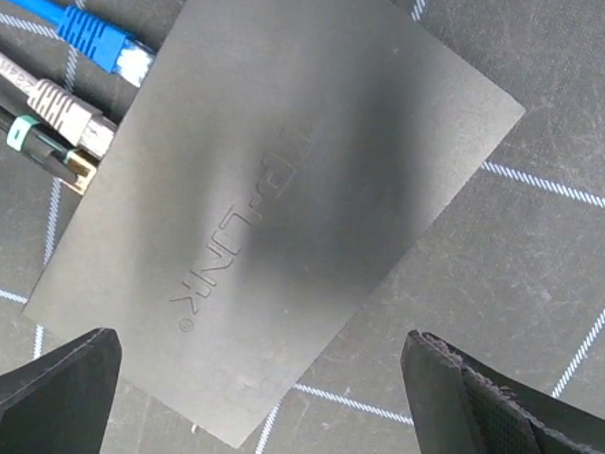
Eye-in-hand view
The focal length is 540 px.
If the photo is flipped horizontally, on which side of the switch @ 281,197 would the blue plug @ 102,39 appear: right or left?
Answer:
right
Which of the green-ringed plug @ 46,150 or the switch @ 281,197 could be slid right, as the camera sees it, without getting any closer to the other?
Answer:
the switch
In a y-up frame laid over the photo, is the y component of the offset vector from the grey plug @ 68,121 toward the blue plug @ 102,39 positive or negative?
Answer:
positive
